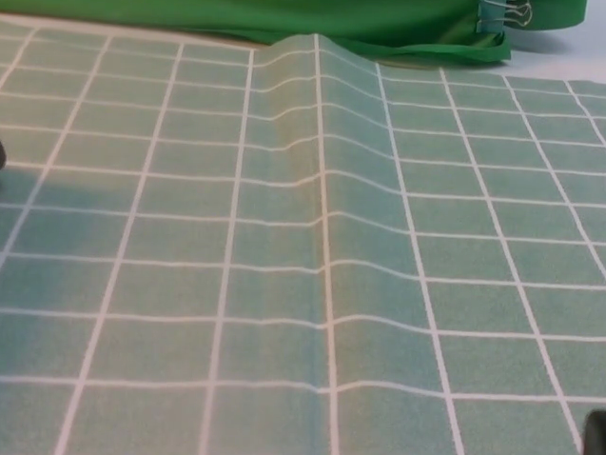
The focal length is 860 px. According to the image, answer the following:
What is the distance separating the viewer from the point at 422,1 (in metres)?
0.64

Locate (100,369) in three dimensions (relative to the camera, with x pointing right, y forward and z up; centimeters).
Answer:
(-7.2, 32.0, -5.1)

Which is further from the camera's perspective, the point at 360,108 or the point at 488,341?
the point at 360,108

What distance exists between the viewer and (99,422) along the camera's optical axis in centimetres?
29.7

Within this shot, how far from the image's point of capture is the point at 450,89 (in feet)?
1.92

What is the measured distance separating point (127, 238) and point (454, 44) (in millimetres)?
348

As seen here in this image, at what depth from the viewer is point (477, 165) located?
49.1 centimetres

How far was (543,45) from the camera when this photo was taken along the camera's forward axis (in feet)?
2.25

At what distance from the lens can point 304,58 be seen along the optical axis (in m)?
0.58

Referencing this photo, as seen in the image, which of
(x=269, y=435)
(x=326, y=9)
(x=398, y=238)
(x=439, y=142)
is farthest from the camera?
(x=326, y=9)

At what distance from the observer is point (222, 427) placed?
11.71 inches

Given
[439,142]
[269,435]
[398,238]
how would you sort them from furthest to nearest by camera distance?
[439,142]
[398,238]
[269,435]

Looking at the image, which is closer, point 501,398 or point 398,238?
point 501,398

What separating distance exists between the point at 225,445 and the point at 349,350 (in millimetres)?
67

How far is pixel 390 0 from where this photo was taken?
0.64 metres

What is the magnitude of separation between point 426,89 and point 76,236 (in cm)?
28.1

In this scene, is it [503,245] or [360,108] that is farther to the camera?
[360,108]

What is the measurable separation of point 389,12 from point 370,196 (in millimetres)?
243

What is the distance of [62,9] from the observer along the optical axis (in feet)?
2.05

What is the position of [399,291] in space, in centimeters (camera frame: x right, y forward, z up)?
(4.2, 37.2, -2.8)

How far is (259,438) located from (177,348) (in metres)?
0.06

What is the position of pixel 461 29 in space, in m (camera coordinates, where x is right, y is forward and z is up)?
(0.119, 0.643, 0.149)

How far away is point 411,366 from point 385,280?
5.8 centimetres
